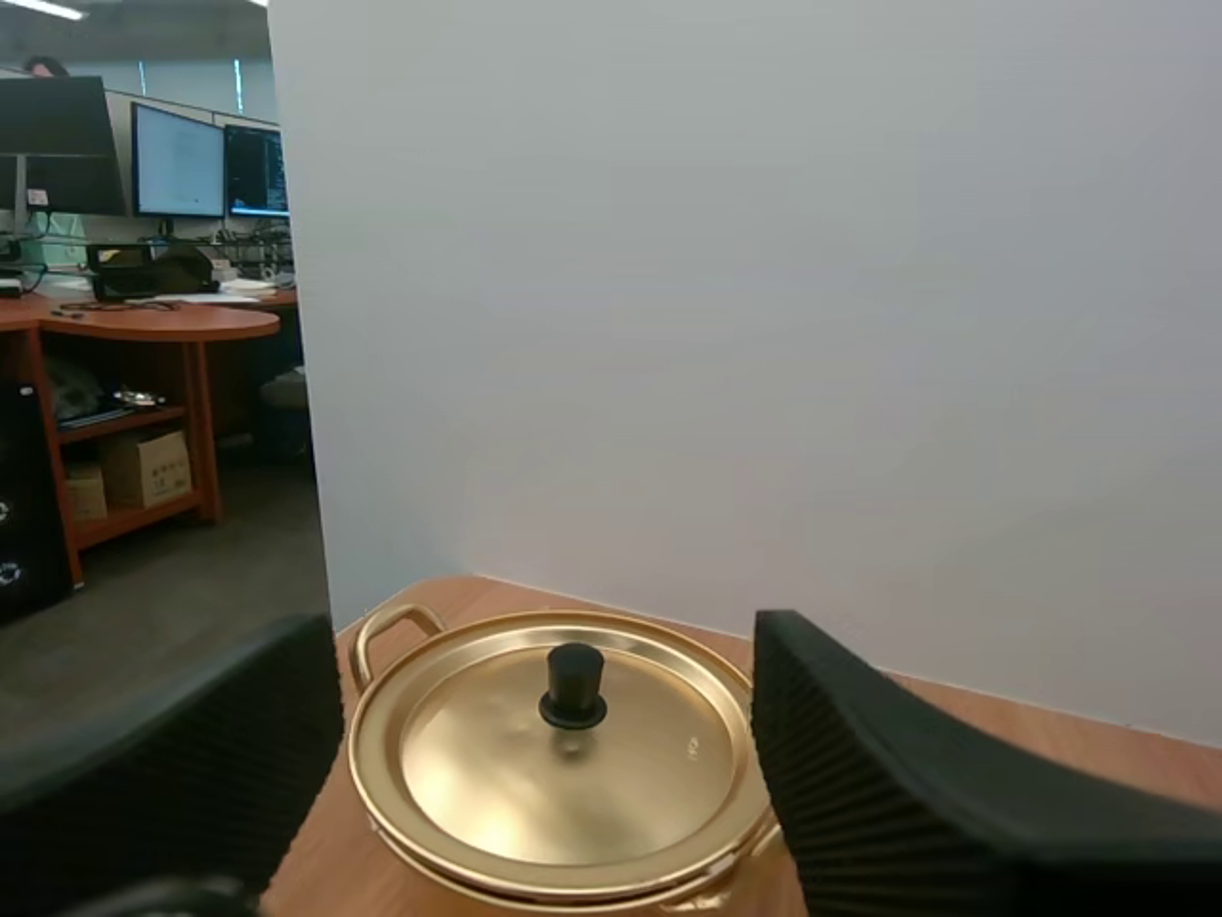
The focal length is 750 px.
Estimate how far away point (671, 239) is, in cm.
45.5
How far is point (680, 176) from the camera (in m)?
0.442
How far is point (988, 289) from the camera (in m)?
0.402
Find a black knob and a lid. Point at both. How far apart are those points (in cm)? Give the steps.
Black knob: pixel (569, 705), depth ≈ 28.5 cm
Lid: pixel (566, 778), depth ≈ 26.0 cm
Gap across the image ≈ 1.7 cm
Depth gap = 28.5 - 26.0 = 2.5 cm
Distance = √(gap across the image² + depth gap²) = √(1.7² + 2.5²) = 3.0 cm
